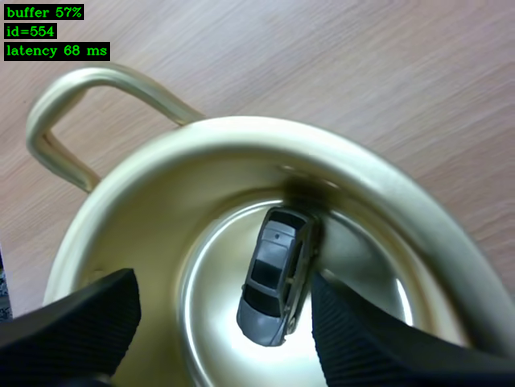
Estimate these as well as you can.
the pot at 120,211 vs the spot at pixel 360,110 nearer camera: The pot at 120,211
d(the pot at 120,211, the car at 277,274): 0.069 metres
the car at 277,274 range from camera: 0.131 metres
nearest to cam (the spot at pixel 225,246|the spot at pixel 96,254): The spot at pixel 96,254
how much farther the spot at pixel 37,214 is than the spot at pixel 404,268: 0.117 metres
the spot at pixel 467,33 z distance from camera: 0.137 metres
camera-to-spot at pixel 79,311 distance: 0.078 metres
